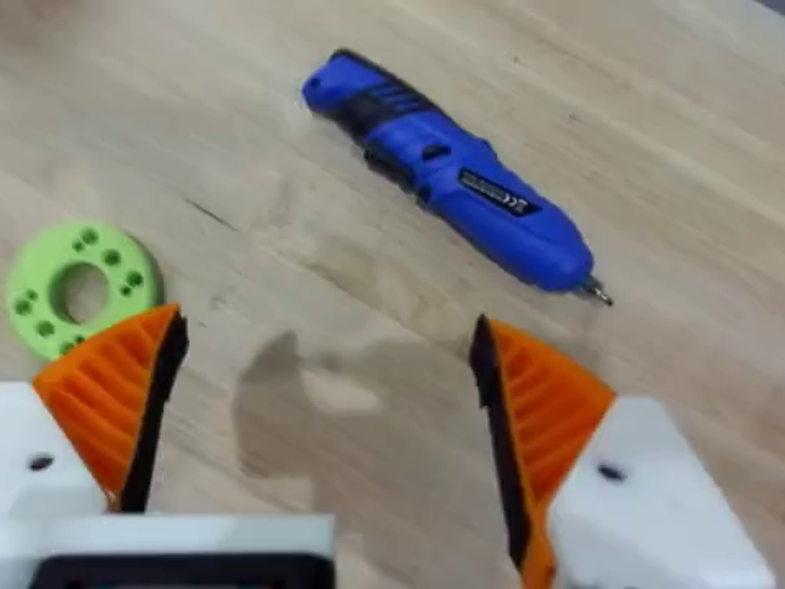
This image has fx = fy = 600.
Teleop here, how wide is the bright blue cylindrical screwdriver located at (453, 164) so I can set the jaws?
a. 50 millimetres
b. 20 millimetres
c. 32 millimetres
a

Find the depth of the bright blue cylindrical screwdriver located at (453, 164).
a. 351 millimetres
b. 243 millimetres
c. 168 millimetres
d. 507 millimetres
a

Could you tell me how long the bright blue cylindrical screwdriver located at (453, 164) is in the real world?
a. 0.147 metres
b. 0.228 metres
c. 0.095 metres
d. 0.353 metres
b

